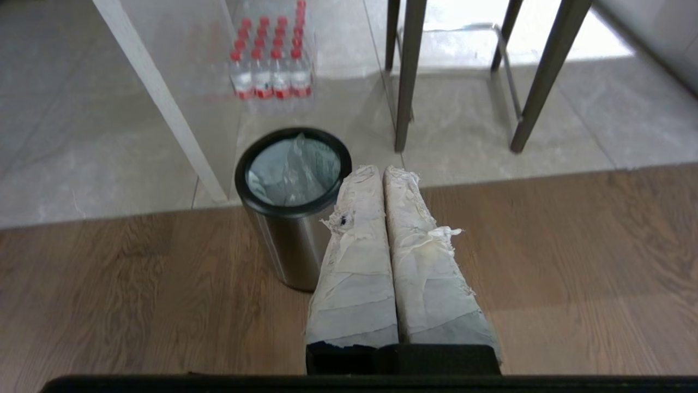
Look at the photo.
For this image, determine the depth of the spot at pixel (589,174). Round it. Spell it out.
forty inches
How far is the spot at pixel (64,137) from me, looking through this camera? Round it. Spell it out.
forty-six inches
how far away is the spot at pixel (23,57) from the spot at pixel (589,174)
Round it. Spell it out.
eighty-five inches
